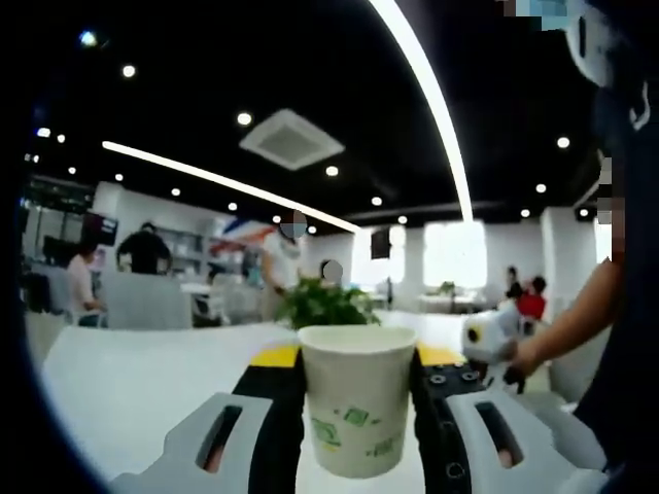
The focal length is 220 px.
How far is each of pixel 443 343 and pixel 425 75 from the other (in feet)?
5.894

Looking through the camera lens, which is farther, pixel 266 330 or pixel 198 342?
pixel 266 330

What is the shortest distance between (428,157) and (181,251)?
521.7 cm

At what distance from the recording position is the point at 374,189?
441.4cm

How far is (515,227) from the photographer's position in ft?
14.407

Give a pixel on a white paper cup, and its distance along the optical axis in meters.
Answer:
(357, 396), 0.085 meters

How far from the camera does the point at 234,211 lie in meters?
5.211

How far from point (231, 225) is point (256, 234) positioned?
854 millimetres

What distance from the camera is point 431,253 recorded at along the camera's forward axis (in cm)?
540.9

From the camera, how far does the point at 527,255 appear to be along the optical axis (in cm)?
414.1

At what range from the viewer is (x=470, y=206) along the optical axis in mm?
3936

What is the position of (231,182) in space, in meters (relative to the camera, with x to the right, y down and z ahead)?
(-2.119, -1.241, 3.292)

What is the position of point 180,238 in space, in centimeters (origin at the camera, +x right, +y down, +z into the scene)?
(-382.3, -33.9, 379.6)

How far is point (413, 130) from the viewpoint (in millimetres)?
2443

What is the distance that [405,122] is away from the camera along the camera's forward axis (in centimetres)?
232.8

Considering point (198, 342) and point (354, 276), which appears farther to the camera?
point (354, 276)

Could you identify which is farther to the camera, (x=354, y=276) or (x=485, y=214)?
(x=354, y=276)

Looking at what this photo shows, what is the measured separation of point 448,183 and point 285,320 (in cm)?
376.2
